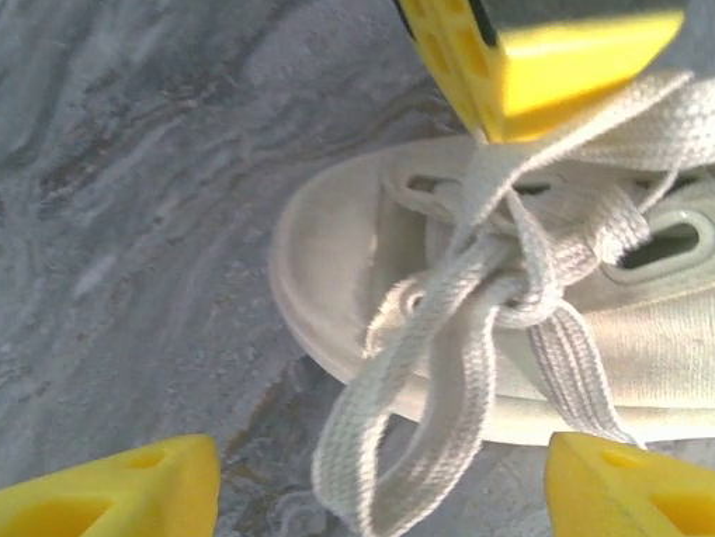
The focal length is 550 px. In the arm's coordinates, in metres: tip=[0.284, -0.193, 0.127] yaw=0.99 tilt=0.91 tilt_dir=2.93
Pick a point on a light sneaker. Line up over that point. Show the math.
Light sneaker: pixel (606, 279)
Going straight down, the gripper lands at: (423, 467)
Offset right in the picture ≈ 0.038 m
Offset up in the picture ≈ 0.040 m
Picture right, in the arm's axes = (cos(yaw), sin(yaw)) = (cos(0.99), sin(0.99)) = (0.549, 0.836)
Picture up, in the arm's axes = (-sin(yaw), cos(yaw)) = (-0.836, 0.549)
Move = offset right × picture right + offset up × picture up = 0.038 × (0.549, 0.836) + 0.040 × (-0.836, 0.549) = (-0.013, 0.054) m
Goal = tip + move = (0.284, -0.193) + (-0.013, 0.054) = (0.271, -0.139) m
Length of the move = √((-0.013)² + 0.054²) = 0.056 m
Lined up already (within 0.02 m)? 0.056 ≥ 0.02, so no
